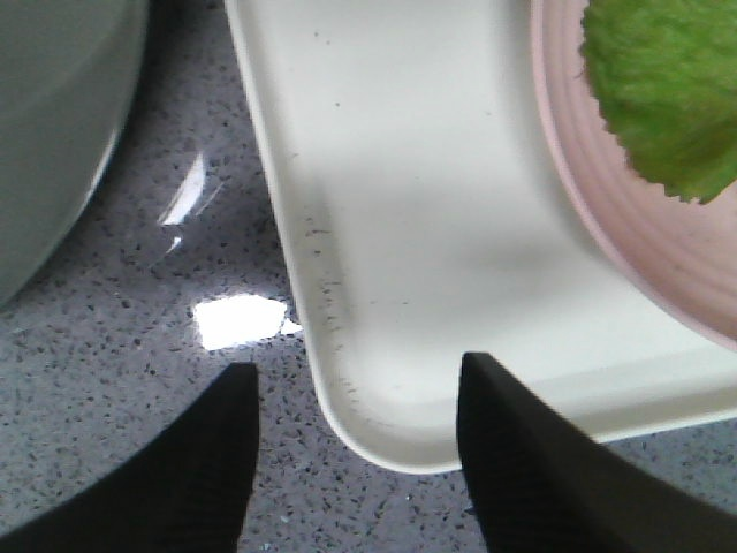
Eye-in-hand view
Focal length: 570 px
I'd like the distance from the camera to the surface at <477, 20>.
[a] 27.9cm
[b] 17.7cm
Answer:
[b]
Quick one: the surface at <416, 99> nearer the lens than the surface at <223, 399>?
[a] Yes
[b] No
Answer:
[b]
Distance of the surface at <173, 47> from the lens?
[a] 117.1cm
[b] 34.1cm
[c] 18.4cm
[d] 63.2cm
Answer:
[c]
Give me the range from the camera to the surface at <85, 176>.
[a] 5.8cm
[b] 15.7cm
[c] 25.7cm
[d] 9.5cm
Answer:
[b]
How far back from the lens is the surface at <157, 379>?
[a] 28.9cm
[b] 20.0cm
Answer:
[b]
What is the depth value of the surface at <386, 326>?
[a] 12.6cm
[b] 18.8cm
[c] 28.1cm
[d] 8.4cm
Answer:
[b]
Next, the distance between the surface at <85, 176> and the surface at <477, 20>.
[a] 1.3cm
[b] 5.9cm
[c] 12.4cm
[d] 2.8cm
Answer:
[c]
